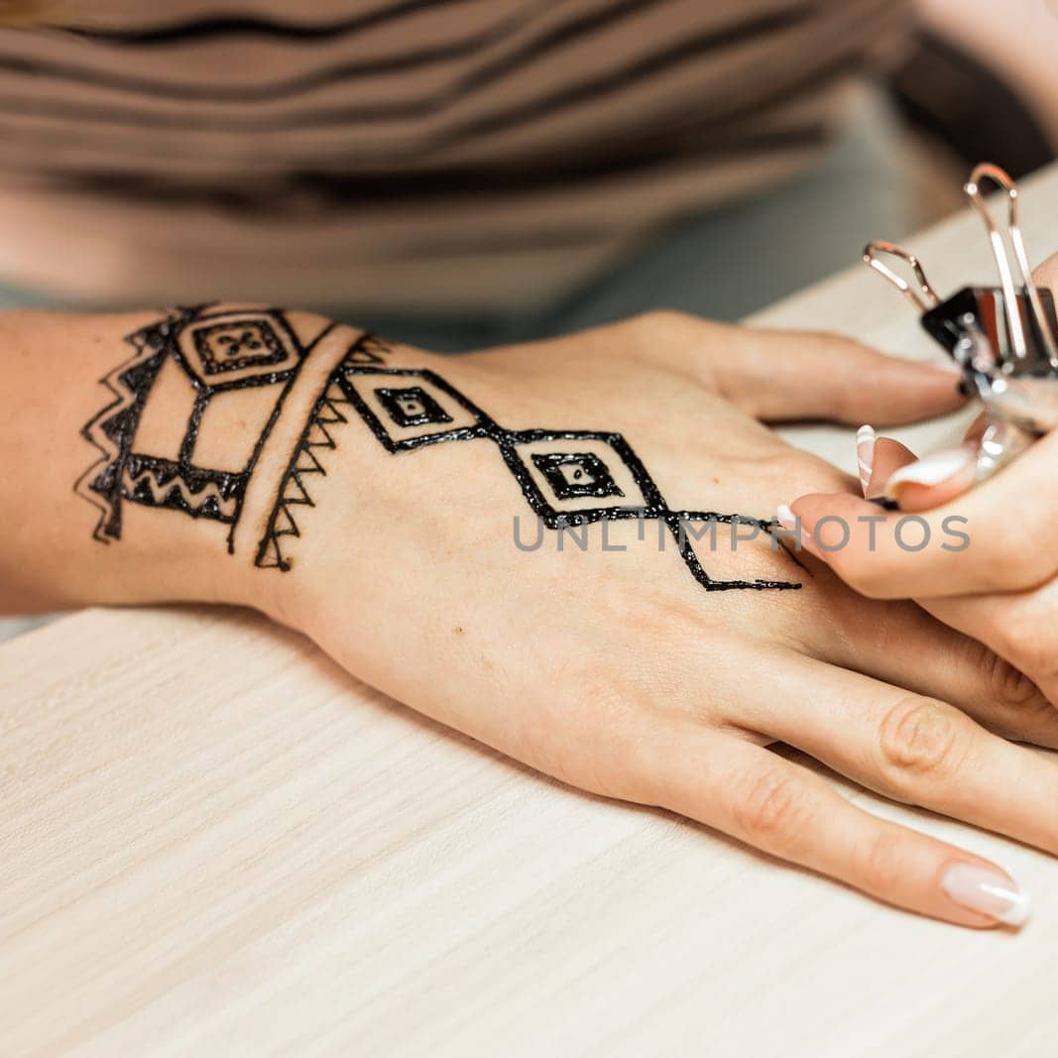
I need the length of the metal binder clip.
46 millimetres, roughly.
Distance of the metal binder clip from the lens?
About 274 millimetres.
